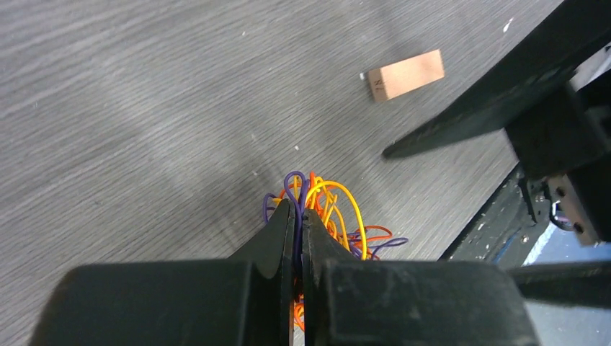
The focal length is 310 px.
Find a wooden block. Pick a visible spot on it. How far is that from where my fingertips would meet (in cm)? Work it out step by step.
Where the fingertips would meet: at (298, 212), depth ≈ 14.9 cm
Wooden block: at (410, 73), depth ≈ 24.8 cm
Ahead = object depth - fingertip depth = 24.8 - 14.9 = 9.9 cm
Right of the fingertips ≈ 8.7 cm
Down from the fingertips ≈ -9.8 cm
Total distance = √(ahead² + right² + down²) = √(9.9² + 8.7² + (-9.8)²) = 16.4 cm
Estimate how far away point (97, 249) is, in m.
0.15
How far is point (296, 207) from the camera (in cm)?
13.5
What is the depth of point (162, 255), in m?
0.17
